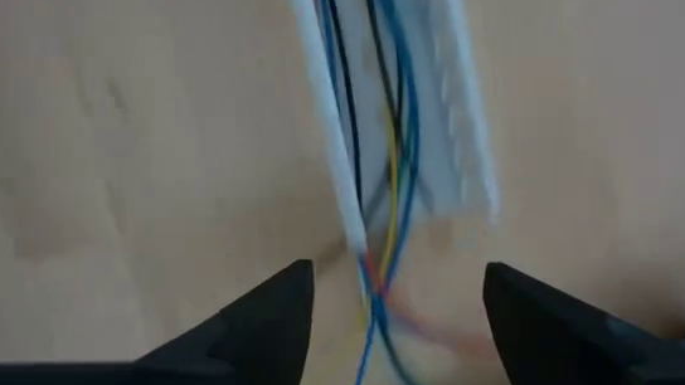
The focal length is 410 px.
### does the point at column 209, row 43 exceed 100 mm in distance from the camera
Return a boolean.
true

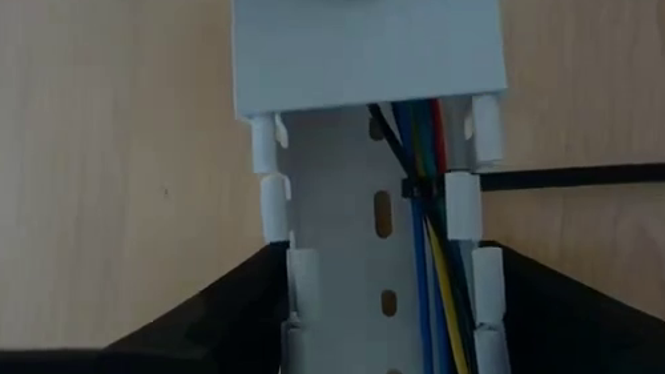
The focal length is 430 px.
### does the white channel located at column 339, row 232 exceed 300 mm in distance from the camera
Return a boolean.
false

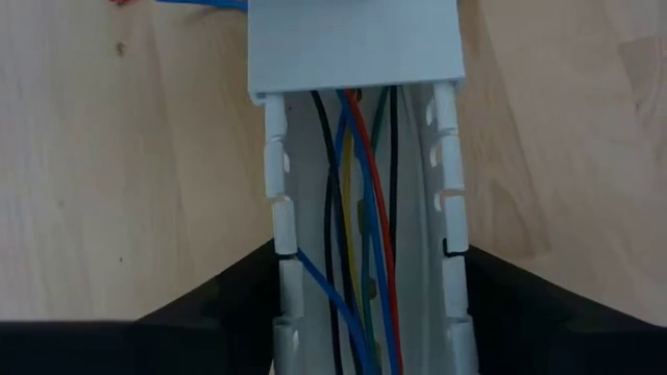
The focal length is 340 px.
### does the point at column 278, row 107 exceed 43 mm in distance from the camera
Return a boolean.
true

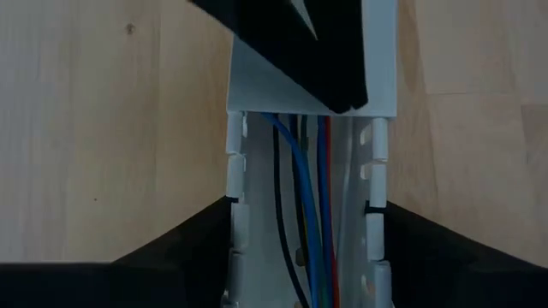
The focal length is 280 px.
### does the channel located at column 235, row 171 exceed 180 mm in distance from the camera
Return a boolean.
false

